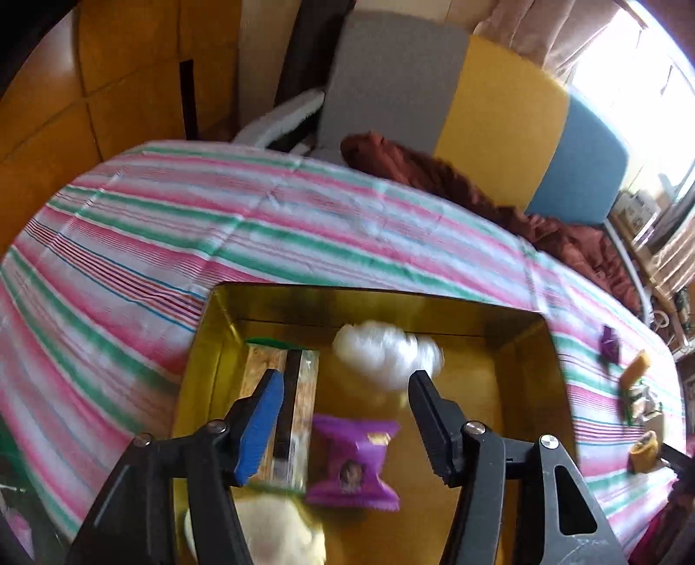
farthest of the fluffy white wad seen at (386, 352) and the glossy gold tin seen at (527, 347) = the glossy gold tin
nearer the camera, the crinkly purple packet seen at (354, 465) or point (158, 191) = the crinkly purple packet seen at (354, 465)
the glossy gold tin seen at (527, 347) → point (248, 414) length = 23.9 centimeters
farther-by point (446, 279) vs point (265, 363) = 8.9 centimeters
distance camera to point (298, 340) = 20.3 centimeters
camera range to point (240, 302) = 18.2 centimeters
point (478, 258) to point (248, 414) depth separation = 20.8 centimeters
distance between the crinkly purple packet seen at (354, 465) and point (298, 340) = 10.4 centimeters
